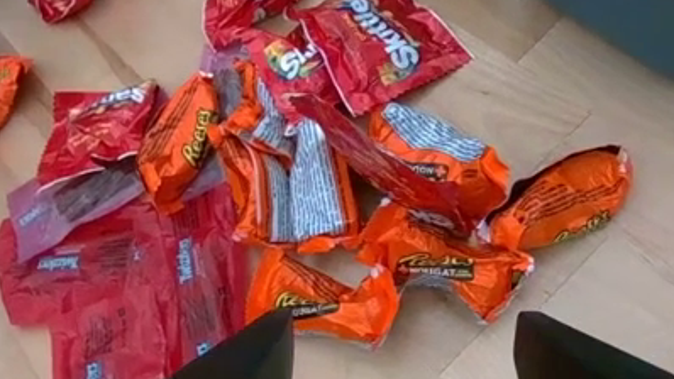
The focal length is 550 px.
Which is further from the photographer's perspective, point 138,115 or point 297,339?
point 138,115

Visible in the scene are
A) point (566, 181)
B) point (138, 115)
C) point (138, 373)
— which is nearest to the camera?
point (566, 181)

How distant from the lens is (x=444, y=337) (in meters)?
0.23

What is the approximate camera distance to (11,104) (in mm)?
354

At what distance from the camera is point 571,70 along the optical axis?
0.886 ft

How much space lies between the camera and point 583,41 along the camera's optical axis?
275mm

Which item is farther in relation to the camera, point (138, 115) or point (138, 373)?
point (138, 115)

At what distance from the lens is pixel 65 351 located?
26.4 centimetres

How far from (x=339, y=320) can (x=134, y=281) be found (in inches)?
4.46

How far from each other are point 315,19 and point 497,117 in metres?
0.11

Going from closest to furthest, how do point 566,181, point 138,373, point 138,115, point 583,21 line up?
1. point 566,181
2. point 138,373
3. point 583,21
4. point 138,115

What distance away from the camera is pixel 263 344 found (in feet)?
0.28

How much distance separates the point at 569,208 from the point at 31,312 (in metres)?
0.26

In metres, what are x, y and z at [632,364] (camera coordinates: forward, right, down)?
(0.077, 0.043, 0.026)

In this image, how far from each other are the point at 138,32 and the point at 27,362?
0.21 meters

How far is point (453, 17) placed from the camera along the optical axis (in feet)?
0.99

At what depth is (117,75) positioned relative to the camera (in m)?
0.35

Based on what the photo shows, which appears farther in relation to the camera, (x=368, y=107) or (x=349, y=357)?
(x=368, y=107)

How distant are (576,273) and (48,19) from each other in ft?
1.21

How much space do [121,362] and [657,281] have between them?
9.34 inches

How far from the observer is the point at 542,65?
276mm

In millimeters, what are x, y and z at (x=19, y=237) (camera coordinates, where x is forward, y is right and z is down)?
(301, -173, 27)

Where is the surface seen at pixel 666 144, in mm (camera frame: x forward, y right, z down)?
(241, 147, -20)
